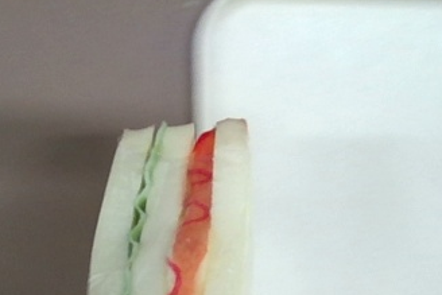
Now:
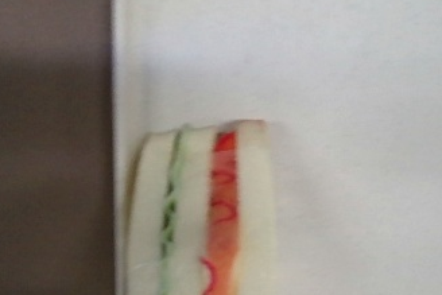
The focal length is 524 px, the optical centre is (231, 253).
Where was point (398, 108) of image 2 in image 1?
[382, 104]
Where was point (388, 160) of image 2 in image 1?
[378, 140]
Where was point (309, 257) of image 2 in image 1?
[326, 211]
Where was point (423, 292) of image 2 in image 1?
[410, 234]
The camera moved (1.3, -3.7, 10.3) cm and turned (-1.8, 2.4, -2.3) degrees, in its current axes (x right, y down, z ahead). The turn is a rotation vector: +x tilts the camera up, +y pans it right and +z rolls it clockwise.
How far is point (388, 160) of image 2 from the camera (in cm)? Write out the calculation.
In image 1: (378, 140)
Lens distortion: small
With the camera's turn undone = (378, 140) rotated by (1.8, -2.4, 2.3) degrees = (360, 130)
Disparity in y = 130 - 160 = -30 px
Pixels from centre = 130 - 253 = -123 px
Depth = (focal length * move down - pixels from centre * move ahead) / disparity = (524 * (-3.7) - (-123) * 10.3) / (-30) = (-1938.8 - (-1266.9)) / (-30) = -671.9 / (-30) = 22.4 cm
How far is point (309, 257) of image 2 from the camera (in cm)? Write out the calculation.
In image 1: (326, 211)
Lens distortion: small
With the camera's turn undone = (326, 211) rotated by (1.8, -2.4, 2.3) degrees = (306, 198)
Disparity in y = 198 - 257 = -59 px
Pixels from centre = 198 - 253 = -55 px
Depth = (focal length * move down - pixels from centre * move ahead) / disparity = (524 * (-3.7) - (-55) * 10.3) / (-59) = (-1938.8 - (-566.5)) / (-59) = -1372.3 / (-59) = 23.3 cm
